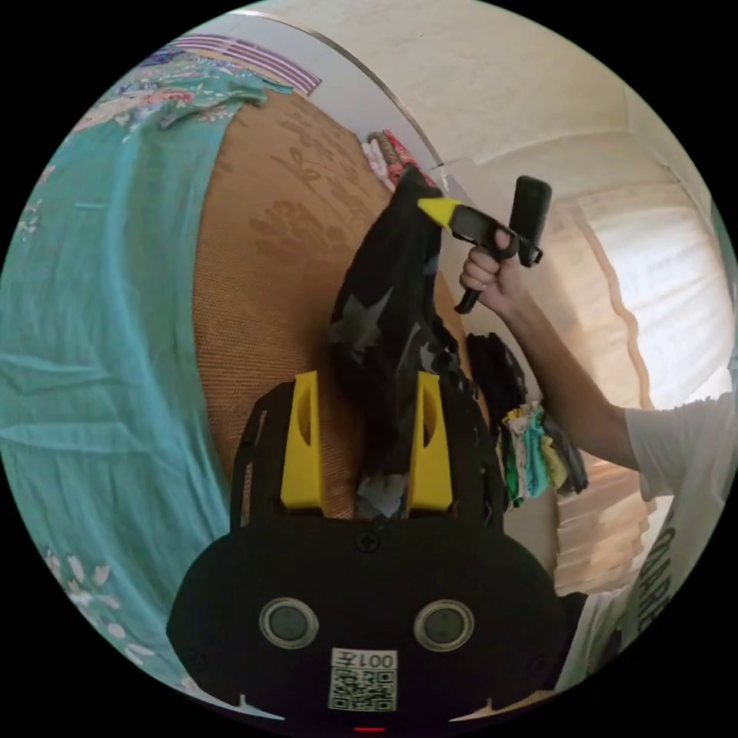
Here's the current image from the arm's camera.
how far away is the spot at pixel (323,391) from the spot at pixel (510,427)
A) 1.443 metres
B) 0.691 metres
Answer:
B
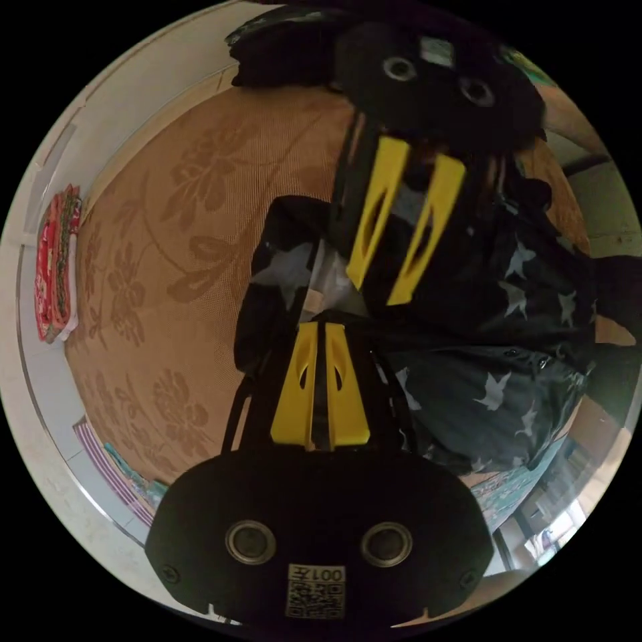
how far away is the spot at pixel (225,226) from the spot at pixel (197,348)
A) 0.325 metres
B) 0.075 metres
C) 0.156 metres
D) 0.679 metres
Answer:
C
